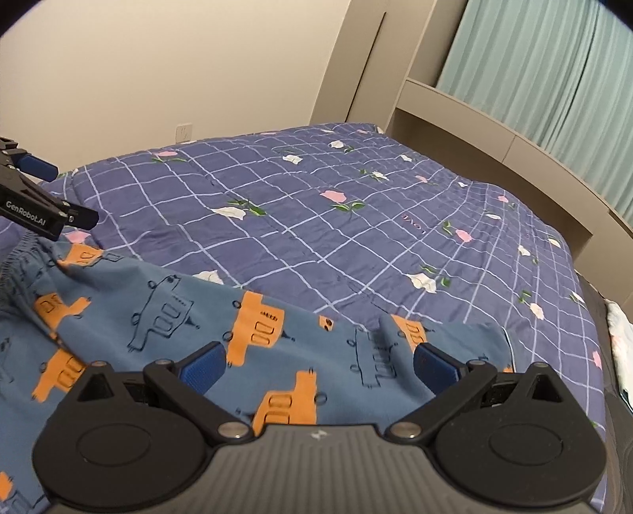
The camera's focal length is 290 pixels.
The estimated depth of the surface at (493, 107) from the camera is 147.2 centimetres.
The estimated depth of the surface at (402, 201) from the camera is 59.9 centimetres.
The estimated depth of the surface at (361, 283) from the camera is 36.2 centimetres.
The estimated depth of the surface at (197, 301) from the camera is 25.9 centimetres.
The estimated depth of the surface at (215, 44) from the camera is 97.3 centimetres.
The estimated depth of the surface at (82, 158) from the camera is 84.5 centimetres.
